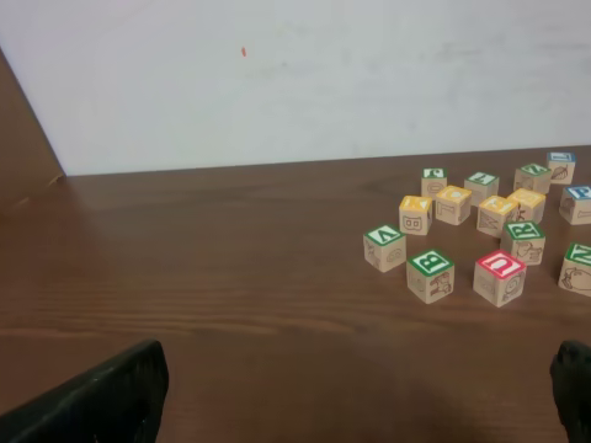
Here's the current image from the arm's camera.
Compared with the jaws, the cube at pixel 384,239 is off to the right.
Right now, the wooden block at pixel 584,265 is twenty-nine centimetres from the gripper tips.
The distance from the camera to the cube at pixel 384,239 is thirty-seven centimetres.
